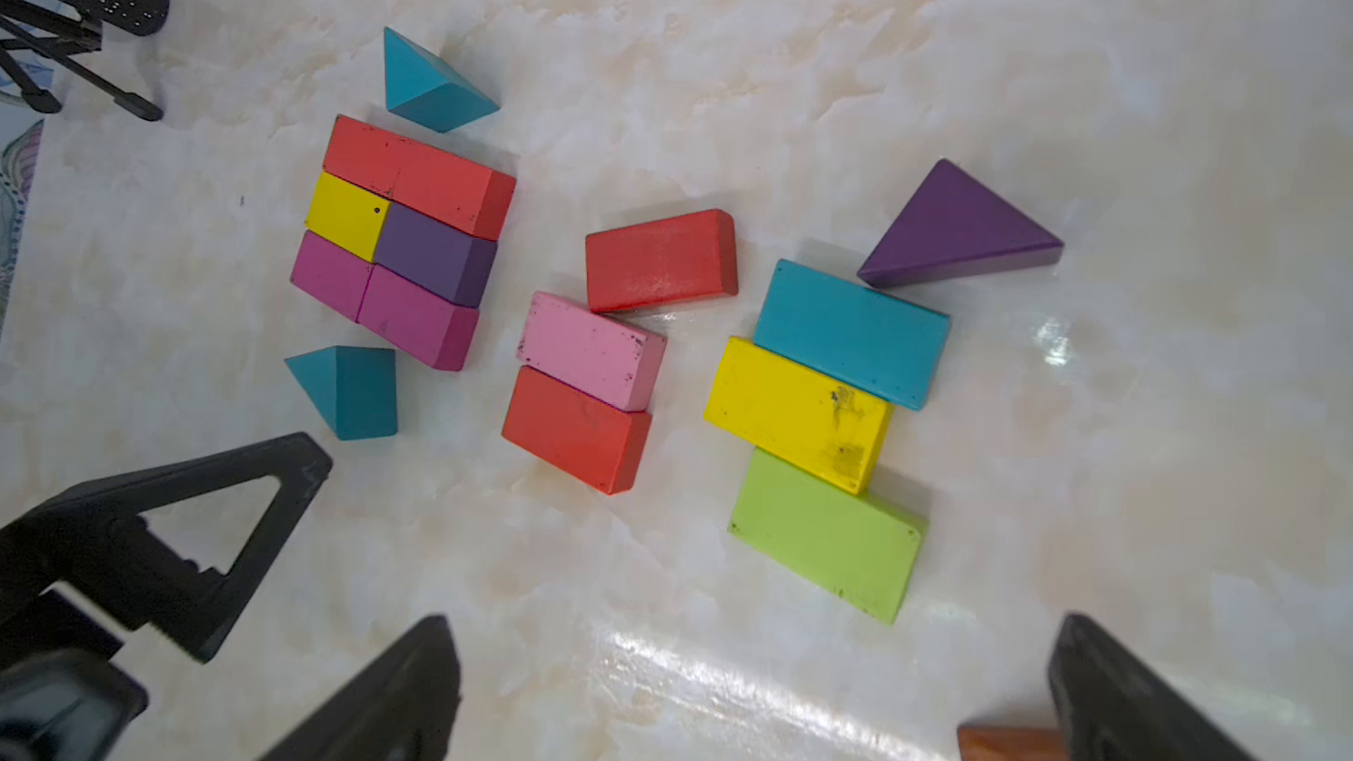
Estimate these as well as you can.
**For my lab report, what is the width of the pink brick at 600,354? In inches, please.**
1.2 inches

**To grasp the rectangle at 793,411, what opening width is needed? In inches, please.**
1.2 inches

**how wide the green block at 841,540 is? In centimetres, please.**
2.9 centimetres

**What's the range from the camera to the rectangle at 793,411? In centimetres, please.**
20.6 centimetres

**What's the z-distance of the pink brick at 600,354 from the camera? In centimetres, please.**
24.1 centimetres

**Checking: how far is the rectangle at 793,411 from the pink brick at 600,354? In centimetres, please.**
8.3 centimetres

